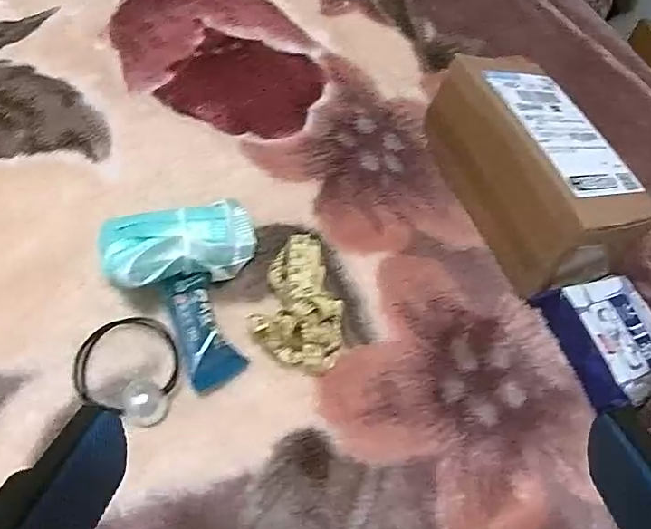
> What's the depth to the rolled teal face mask located at [176, 248]? Reply in plain English.
From the lens, the rolled teal face mask located at [176, 248] is about 29.0 cm away.
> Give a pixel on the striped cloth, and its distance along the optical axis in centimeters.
No striped cloth in view, so I can't say.
